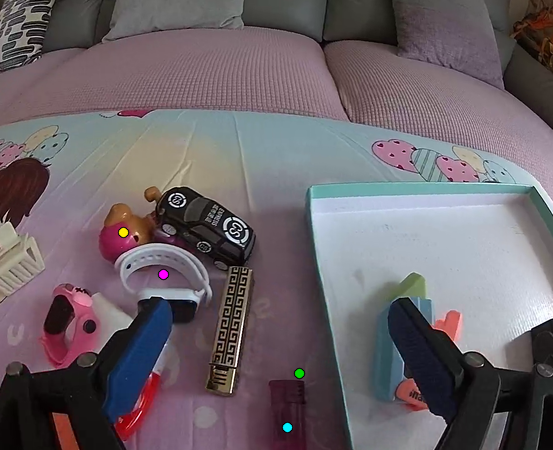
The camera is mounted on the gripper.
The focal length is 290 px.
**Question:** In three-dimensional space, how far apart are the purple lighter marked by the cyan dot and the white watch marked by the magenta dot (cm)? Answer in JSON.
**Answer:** {"result_cm": 13.2}

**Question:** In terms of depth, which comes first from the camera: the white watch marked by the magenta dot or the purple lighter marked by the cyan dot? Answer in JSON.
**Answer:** {"result": "purple lighter"}

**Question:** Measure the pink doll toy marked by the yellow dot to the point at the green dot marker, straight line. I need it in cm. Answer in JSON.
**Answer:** {"result_cm": 14.4}

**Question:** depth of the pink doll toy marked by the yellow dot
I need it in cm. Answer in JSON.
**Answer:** {"result_cm": 17.0}

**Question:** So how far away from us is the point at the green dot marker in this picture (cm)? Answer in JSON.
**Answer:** {"result_cm": 15.6}

